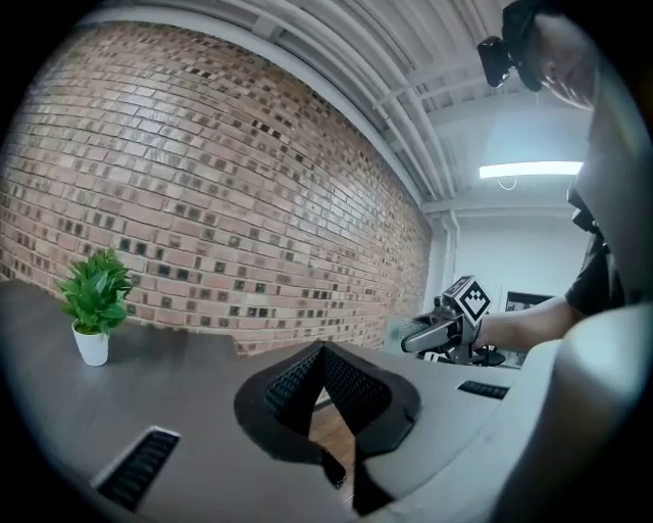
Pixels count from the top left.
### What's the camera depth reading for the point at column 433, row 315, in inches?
10.6 inches

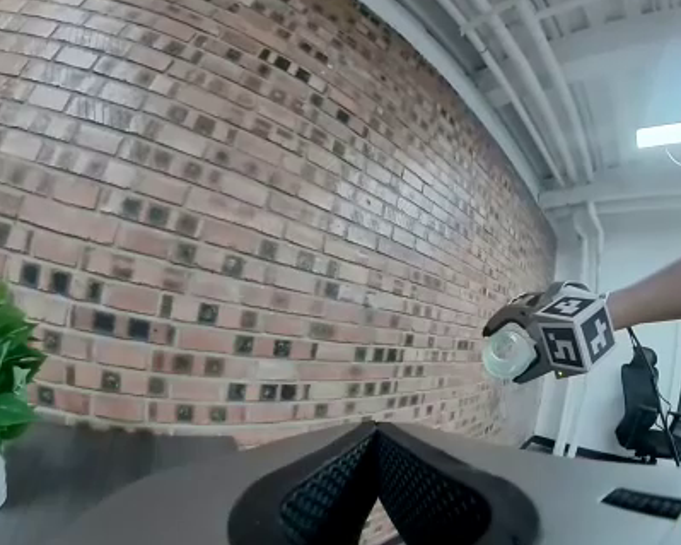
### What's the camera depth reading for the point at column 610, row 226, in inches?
67.7 inches

